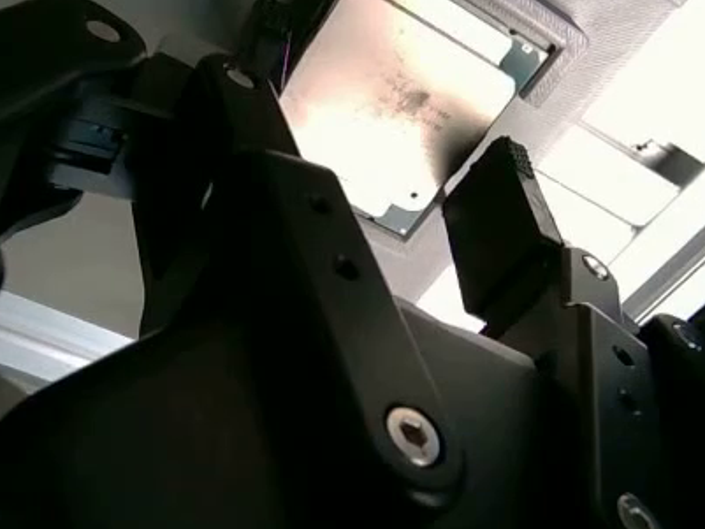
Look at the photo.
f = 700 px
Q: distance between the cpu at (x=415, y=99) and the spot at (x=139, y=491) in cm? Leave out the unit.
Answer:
10.2
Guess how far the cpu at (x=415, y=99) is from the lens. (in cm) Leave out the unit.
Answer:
14.2
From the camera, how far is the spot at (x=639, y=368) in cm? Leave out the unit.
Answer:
10.3
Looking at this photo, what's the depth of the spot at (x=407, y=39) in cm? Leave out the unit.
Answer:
13.4
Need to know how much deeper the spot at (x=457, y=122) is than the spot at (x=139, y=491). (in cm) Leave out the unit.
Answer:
8.5
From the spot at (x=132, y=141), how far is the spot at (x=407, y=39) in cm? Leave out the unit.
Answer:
5.7
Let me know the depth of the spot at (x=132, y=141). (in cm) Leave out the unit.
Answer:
11.1
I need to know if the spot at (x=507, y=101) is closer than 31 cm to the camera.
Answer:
Yes.
